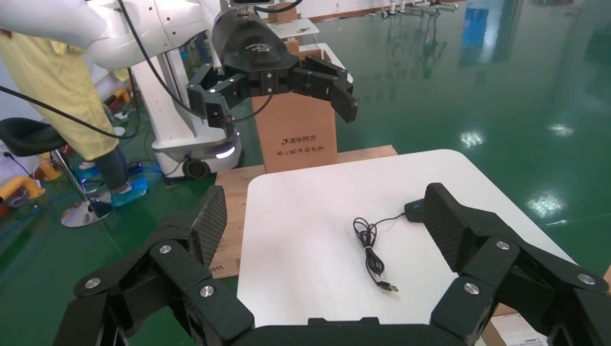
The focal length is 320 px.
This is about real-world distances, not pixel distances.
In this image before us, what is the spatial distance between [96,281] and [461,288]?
0.099m

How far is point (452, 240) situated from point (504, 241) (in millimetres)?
25

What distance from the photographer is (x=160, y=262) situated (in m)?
0.092

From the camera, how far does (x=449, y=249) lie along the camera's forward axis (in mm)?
126

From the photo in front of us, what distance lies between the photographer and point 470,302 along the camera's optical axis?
0.075m

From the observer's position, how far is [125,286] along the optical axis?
9.1 centimetres

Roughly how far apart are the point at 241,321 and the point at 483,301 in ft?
0.190

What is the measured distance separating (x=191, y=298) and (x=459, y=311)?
6.5 centimetres

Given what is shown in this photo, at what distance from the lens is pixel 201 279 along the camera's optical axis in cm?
8.5

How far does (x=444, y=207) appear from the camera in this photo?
0.130 metres

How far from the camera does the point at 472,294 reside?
7.8 centimetres

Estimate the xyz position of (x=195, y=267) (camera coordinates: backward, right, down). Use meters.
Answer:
(-0.090, -0.032, 0.026)

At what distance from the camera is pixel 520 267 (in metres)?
0.099

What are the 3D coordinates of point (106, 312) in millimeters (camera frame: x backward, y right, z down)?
(-79, -51, 34)

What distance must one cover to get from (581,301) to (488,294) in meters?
0.023

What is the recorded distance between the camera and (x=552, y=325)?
0.091 metres

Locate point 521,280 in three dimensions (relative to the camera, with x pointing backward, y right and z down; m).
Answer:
(-0.095, 0.065, 0.032)

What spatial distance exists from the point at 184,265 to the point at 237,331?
3.0 cm
